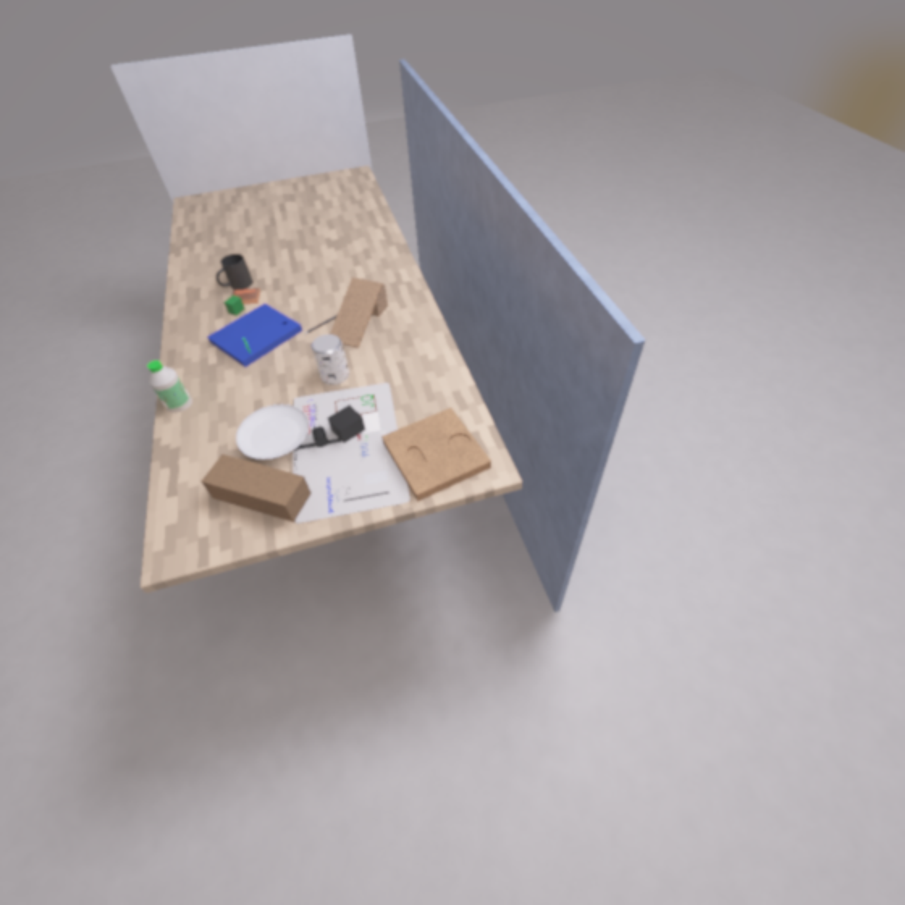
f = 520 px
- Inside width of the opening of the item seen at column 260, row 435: 17 cm
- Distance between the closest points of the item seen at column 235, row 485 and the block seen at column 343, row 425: 15 cm
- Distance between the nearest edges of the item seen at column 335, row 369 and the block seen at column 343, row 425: 13 cm
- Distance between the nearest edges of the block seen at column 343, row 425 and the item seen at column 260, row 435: 5 cm
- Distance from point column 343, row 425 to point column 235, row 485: 26 cm
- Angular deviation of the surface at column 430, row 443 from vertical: 90 degrees
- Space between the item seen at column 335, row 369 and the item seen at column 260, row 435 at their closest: 11 cm
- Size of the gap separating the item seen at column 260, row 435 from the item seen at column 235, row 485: 4 cm
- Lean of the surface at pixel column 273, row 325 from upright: 90 degrees
